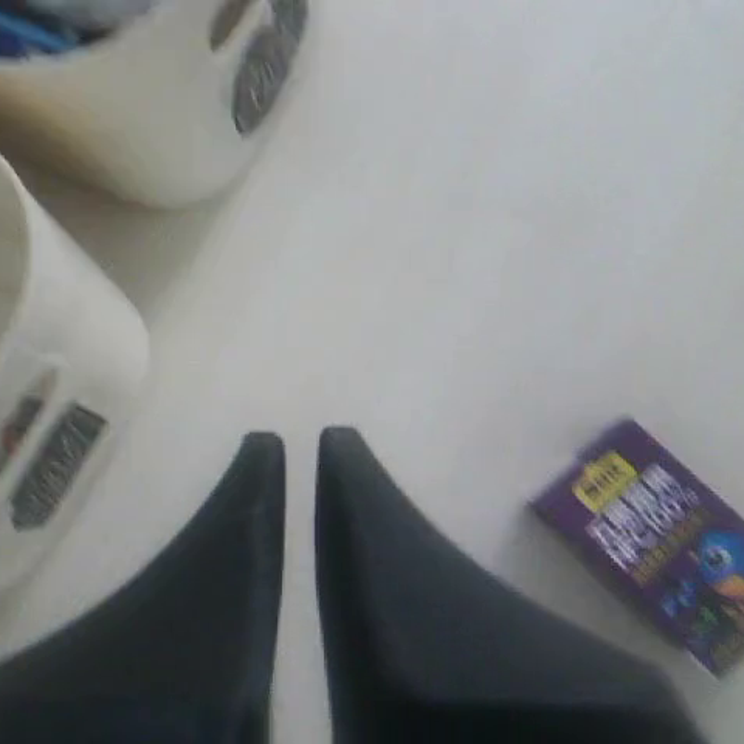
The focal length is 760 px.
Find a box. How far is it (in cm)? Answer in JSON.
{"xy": [651, 527], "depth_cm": 27.5}
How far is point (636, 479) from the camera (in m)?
0.279
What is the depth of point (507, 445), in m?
0.318
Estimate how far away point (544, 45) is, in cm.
36.4
